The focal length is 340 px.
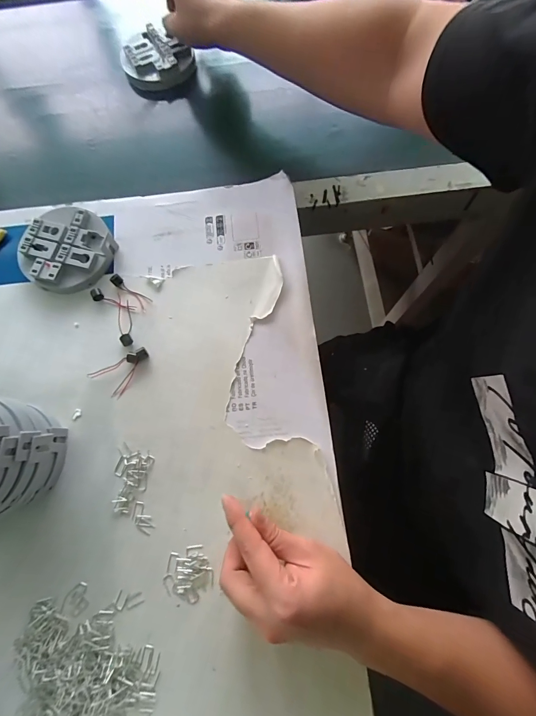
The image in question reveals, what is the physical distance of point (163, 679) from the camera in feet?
0.960

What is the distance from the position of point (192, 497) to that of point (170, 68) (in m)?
0.551

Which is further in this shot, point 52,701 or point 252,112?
point 252,112

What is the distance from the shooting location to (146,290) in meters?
0.391

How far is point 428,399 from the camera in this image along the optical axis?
1.275 feet

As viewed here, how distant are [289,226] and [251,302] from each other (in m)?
0.104

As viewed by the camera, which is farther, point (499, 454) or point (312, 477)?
point (312, 477)

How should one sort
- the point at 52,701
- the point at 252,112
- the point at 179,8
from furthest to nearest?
the point at 252,112
the point at 179,8
the point at 52,701

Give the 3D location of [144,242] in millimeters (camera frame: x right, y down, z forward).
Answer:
(-148, -138, 410)

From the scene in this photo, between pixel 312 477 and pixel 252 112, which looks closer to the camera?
pixel 312 477

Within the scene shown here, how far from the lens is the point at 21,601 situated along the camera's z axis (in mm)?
313

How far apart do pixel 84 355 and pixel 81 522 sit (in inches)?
6.57

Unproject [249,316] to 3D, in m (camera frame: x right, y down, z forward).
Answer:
(-0.021, -0.046, 0.381)

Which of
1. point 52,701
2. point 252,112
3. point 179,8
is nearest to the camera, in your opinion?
point 52,701

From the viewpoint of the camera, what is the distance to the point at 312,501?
32.9cm

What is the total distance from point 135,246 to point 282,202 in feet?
0.601

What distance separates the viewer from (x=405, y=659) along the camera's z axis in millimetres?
260

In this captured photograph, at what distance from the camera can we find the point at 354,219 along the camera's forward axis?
44.7 centimetres

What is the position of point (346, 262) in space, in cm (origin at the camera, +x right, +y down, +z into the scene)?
(19.6, -23.9, 85.9)

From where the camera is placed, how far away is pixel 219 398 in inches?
14.17

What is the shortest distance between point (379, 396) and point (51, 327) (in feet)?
1.270

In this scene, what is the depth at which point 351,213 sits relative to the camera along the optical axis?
1.426 feet

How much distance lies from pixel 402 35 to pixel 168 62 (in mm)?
328
